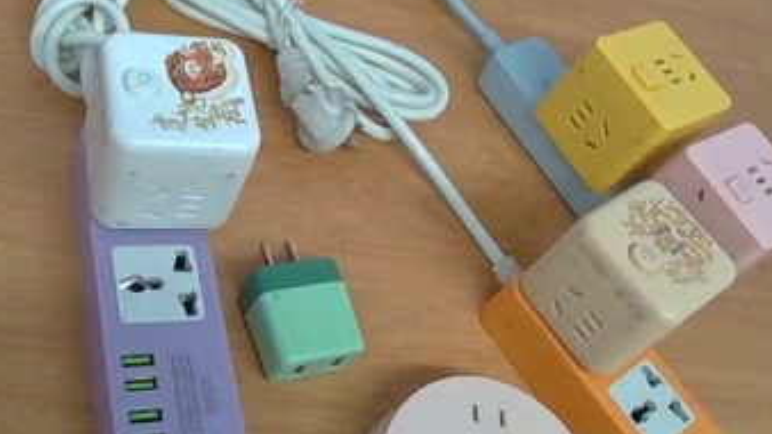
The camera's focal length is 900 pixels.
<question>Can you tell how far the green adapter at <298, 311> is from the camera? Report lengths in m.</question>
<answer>0.372 meters</answer>
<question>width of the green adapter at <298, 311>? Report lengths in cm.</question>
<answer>4.4 centimeters</answer>
